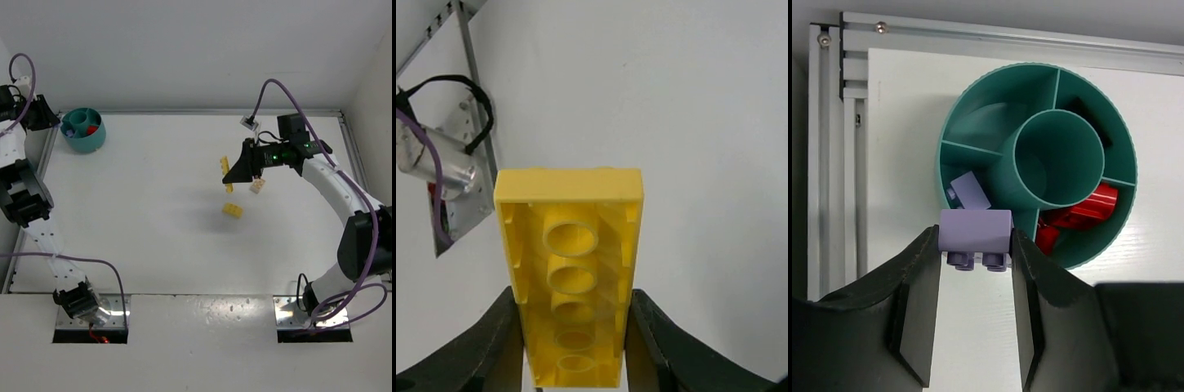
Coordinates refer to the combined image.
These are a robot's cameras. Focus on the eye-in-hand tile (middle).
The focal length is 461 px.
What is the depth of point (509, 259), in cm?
10.9
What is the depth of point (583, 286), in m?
0.119
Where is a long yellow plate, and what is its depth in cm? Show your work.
Pixel: (570, 279)
Edges: (510, 278), (632, 278)
Span in pixels = 632 - 510 = 122 px
Actual span ≈ 3.0 cm
Depth = focal length · actual span / span in pixels = 461 · 3.0 / 122 = 11.3 cm
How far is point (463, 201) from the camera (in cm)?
60.0
